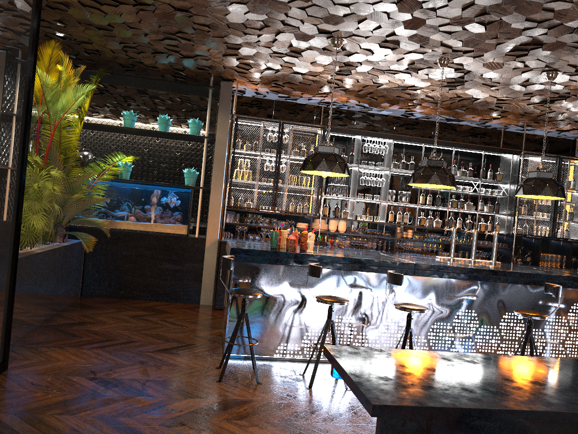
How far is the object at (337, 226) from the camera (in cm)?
851.0
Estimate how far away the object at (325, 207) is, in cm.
861.0
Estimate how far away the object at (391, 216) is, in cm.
879.4
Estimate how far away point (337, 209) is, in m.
8.57
